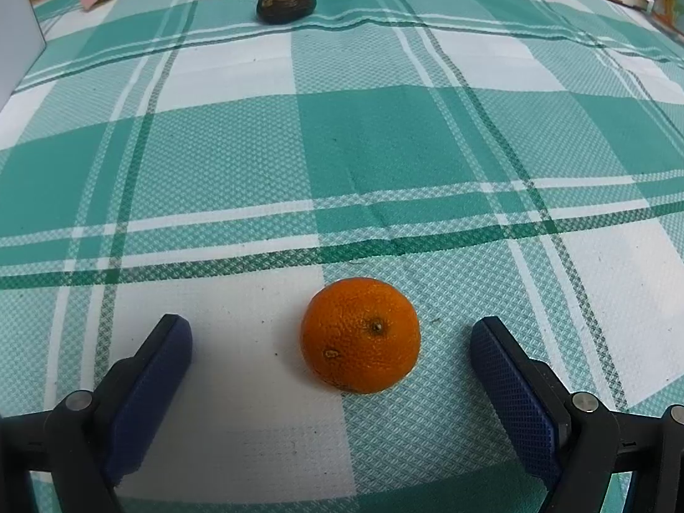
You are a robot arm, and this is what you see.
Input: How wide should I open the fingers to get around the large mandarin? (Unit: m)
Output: To grasp the large mandarin, the gripper must open about 0.033 metres.
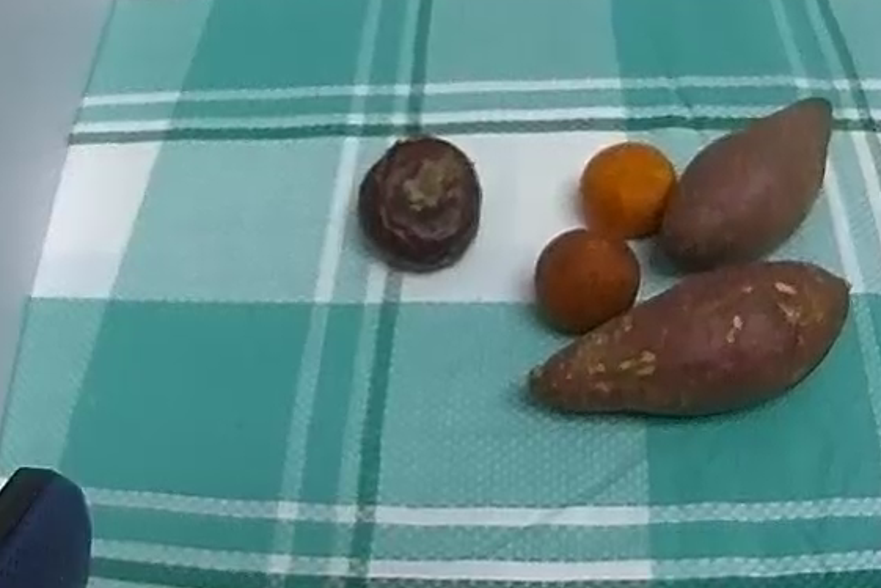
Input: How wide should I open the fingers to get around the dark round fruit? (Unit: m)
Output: To grasp the dark round fruit, the gripper must open about 0.040 metres.
